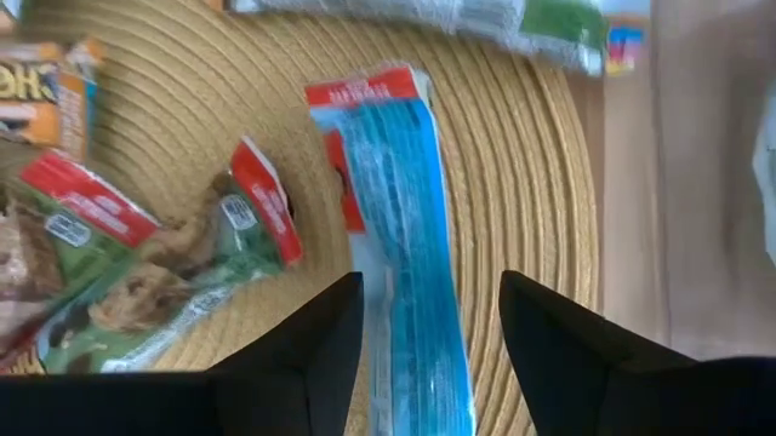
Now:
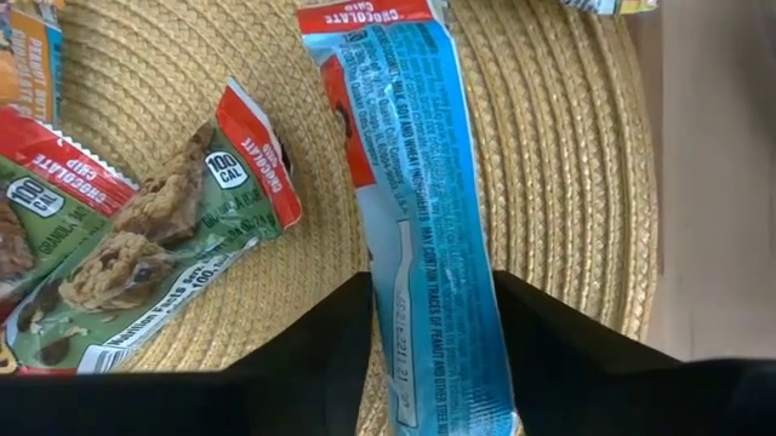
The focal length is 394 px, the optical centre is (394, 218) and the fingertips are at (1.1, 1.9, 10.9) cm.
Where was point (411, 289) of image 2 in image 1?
[392, 323]
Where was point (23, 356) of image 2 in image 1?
[52, 368]
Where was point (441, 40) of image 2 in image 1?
[424, 118]
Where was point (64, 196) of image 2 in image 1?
[93, 228]
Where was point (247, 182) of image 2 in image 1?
[257, 225]
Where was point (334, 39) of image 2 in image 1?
[336, 114]
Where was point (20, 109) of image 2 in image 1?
[59, 153]
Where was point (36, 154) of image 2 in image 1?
[70, 191]
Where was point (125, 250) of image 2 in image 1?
[150, 279]
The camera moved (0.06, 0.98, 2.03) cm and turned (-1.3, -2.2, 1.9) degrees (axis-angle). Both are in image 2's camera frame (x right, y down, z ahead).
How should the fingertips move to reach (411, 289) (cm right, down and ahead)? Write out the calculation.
In image 1: (392, 323)
Lens distortion: small
Without the rotation = (392, 323) rotated by (1.3, 2.2, -1.9) degrees = (410, 313)
Shift in y = 313 - 289 = 24 px
Pixels from centre = 313 - 218 = 95 px
Depth = (focal length × move down - pixels from centre × move ahead) / shift = (394 × 0.98 - 95 × 2.03) / 24 = (386.12 - 192.85) / 24 = 193.27 / 24 = 8.1 cm
Right of the camera = (x - centre x) × depth / focal length = (411 - 394) × 8.1 / 394 = 0.3 cm
Down from the camera = (y - centre y) × depth / focal length = (289 - 218) × 8.1 / 394 = 1.5 cm
Offset = (right, down, depth) - fingertips = (0.3, 1.5, 8.1) - (1.1, 1.9, 10.9) = (-0.8, -0.4, -2.8) cm
Would the fingertips close on that exact spot? maybe
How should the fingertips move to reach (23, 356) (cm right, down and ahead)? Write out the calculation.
In image 1: (52, 368)
Lens distortion: small
Without the rotation = (52, 368) rotated by (1.3, 2.2, -1.9) degrees = (85, 364)
Shift in x = 85 - 23 = 62 px
Pixels from centre = 85 - 394 = -309 px
Depth = (focal length × move right - pixels from centre × move ahead) / shift = (394 × 0.06 - (-309) × 2.03) / 62 = (23.64 - (-627.27)) / 62 = 650.91 / 62 = 10.5 cm
Right of the camera = (x - centre x) × depth / focal length = (23 - 394) × 10.5 / 394 = -9.9 cm
Down from the camera = (y - centre y) × depth / focal length = (356 - 218) × 10.5 / 394 = 3.7 cm
Offset = (right, down, depth) - fingertips = (-9.9, 3.7, 10.5) - (1.1, 1.9, 10.9) = (-11.0, 1.8, -0.4) cm
Would the fingertips close on that exact spot? no
